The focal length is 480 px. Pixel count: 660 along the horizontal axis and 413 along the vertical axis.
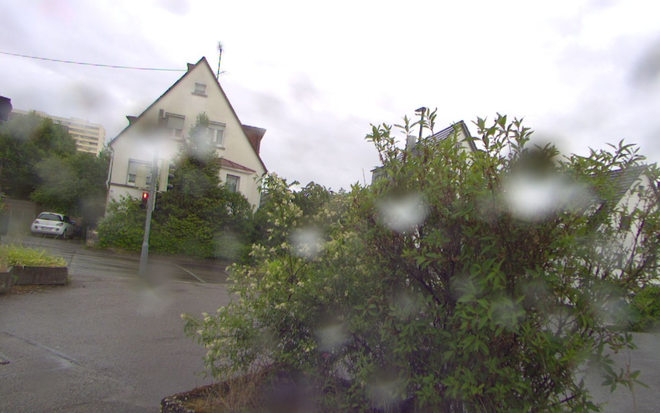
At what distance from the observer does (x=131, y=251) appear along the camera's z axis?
2399cm

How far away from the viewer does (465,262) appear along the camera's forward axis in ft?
7.08

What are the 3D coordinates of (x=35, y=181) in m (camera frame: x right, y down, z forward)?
(-22.52, -1.77, 37.78)

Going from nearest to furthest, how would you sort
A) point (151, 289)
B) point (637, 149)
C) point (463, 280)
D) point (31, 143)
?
1. point (463, 280)
2. point (637, 149)
3. point (151, 289)
4. point (31, 143)

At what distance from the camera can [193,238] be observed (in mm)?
24516

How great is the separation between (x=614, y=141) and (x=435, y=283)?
1.14 metres

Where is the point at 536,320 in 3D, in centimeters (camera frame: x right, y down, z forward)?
(89, 47, 198)

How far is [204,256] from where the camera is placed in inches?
976

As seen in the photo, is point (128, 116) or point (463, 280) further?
point (128, 116)

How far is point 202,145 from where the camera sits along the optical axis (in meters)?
25.4

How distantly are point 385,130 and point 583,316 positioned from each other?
1.33 metres

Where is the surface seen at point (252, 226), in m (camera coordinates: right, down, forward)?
(-4.15, 1.06, 25.80)

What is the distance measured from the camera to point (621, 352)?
2291 millimetres

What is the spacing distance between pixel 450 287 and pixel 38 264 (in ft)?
28.1

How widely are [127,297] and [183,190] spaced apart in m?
16.9

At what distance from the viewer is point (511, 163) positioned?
7.06ft

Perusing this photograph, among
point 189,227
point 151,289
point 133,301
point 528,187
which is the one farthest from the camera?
point 189,227

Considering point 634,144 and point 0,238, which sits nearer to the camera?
point 634,144

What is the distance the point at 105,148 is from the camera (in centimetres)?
3274

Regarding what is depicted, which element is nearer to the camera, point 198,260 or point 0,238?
point 0,238

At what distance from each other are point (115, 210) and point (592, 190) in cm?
2580

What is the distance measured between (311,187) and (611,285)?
128 feet

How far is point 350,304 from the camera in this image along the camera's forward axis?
3223 millimetres
